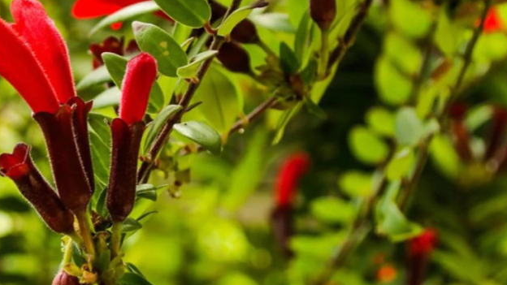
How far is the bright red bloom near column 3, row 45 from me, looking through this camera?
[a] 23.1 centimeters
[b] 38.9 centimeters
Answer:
a
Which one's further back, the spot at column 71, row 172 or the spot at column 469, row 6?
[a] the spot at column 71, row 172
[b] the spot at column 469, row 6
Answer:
b
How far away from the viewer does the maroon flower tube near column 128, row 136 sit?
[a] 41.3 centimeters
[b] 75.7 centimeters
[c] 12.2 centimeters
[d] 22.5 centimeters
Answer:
d
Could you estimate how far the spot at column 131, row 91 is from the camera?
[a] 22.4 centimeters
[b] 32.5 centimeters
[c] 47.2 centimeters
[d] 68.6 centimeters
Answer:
a
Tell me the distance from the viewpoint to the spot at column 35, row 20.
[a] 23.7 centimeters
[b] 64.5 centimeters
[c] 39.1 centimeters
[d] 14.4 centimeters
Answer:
a
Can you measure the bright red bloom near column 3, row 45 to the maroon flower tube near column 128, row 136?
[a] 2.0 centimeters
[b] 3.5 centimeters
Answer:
b
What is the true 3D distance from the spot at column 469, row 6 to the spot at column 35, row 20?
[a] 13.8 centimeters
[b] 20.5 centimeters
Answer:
a
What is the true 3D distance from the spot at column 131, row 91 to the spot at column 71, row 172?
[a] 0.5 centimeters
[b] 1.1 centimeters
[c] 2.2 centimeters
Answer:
c
